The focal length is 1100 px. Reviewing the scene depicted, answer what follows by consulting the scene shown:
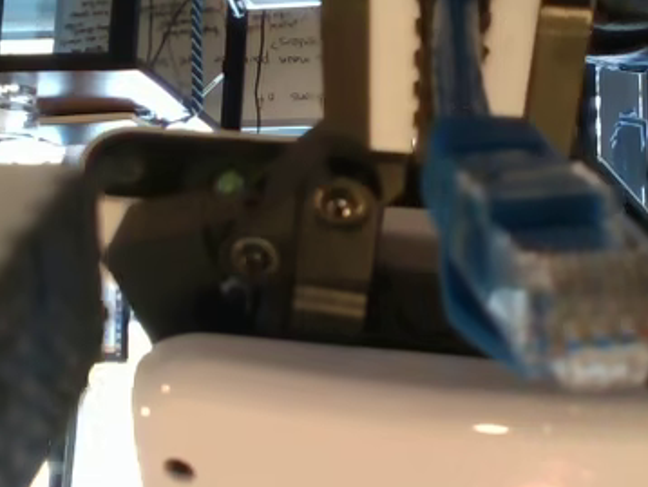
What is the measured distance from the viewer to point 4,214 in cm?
11.8

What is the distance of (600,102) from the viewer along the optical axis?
259.0cm

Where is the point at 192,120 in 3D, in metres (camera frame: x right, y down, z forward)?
(-0.225, -0.212, 1.901)

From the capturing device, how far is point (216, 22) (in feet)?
7.335

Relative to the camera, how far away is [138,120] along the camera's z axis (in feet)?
6.130

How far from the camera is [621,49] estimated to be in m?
1.815

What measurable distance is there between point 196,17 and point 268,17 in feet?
0.674

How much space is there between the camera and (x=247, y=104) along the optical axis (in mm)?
2280

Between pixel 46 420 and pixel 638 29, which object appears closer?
pixel 46 420

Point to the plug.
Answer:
(562, 279)

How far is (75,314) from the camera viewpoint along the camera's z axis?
130 millimetres

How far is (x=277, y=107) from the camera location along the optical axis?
7.468 ft

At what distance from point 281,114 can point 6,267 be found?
218.5 cm

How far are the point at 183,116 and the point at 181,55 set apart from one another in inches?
13.92

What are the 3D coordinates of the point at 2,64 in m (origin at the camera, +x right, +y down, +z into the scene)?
(-0.488, -0.274, 1.709)

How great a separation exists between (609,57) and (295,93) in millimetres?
700
